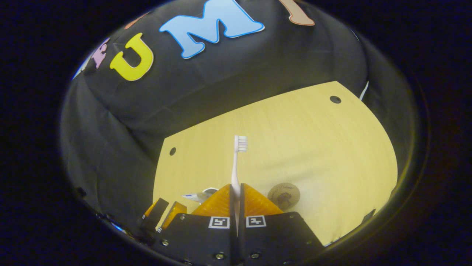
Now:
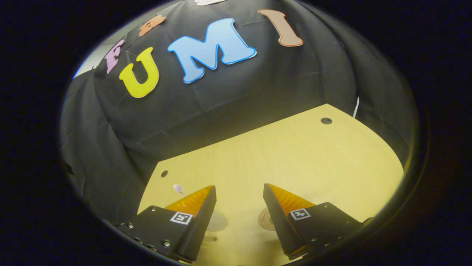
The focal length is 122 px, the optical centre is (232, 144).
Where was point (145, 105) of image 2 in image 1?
[143, 86]
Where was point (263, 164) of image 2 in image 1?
[271, 139]
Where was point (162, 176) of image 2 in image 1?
[171, 153]
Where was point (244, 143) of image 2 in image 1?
[251, 116]
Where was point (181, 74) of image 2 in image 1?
[178, 50]
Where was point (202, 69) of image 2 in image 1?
[202, 44]
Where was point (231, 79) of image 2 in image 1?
[236, 52]
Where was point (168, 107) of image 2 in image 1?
[168, 84]
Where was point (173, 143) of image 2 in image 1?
[178, 118]
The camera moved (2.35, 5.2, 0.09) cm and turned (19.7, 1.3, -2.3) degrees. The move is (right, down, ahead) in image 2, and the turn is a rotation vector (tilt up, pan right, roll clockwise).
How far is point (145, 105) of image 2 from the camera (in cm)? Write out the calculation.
In image 1: (143, 86)
Lens distortion: too large to triangulate
Estimated depth: about 54.8 cm
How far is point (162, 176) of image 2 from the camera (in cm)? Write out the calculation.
In image 1: (171, 153)
Lens distortion: too large to triangulate
Estimated depth: about 62.2 cm
